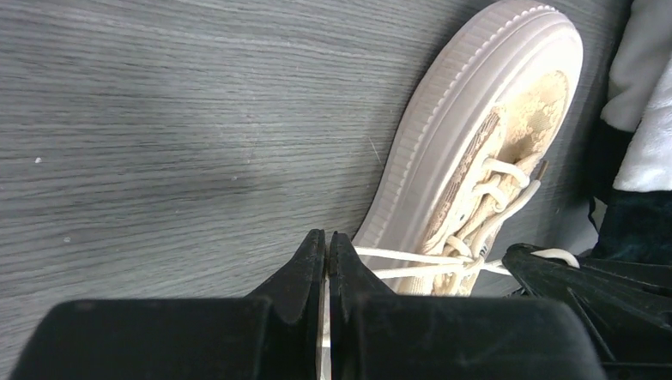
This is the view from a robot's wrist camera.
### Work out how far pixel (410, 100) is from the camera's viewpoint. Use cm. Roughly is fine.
21cm

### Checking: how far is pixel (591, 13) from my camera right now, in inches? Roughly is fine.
12in

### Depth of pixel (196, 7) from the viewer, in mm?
126mm

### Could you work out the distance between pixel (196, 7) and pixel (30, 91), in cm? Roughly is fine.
6cm

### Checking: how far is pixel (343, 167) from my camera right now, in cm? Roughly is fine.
20cm

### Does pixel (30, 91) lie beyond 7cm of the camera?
Yes

